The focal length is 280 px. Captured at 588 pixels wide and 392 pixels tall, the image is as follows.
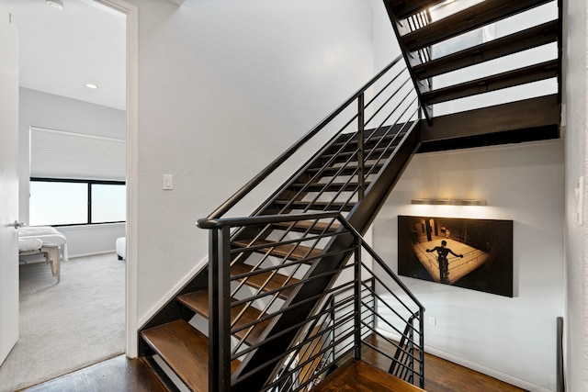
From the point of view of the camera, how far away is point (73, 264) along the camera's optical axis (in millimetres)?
4547

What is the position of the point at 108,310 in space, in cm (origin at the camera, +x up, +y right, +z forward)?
(-111, -179, 269)

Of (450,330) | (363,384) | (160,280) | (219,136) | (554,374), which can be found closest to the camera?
(363,384)

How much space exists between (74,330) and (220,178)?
1.71m

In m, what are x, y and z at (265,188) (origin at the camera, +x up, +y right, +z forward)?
(0.07, -0.28, 2.77)

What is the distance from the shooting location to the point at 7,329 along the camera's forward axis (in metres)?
1.86

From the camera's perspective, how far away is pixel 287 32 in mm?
3035

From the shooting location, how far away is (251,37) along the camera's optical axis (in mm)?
2686

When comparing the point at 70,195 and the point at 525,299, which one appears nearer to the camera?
the point at 525,299

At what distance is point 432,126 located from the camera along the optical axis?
2691mm

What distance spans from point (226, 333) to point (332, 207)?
1343 millimetres

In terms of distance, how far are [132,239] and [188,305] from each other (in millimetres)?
601

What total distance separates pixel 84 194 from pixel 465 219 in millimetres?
6475

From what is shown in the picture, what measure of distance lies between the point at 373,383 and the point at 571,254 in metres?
1.16

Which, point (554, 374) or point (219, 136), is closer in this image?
point (219, 136)

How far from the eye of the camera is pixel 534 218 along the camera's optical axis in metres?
2.99

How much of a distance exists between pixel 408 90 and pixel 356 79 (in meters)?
0.79

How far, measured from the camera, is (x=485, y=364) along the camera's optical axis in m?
3.26

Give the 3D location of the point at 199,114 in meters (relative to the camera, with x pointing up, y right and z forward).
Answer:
(0.67, -0.78, 2.29)

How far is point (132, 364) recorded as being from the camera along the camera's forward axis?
182 centimetres

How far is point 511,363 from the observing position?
3105mm

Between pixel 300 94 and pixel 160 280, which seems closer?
pixel 160 280

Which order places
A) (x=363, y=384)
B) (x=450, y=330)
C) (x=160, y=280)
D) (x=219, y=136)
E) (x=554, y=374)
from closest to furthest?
(x=363, y=384)
(x=160, y=280)
(x=219, y=136)
(x=554, y=374)
(x=450, y=330)
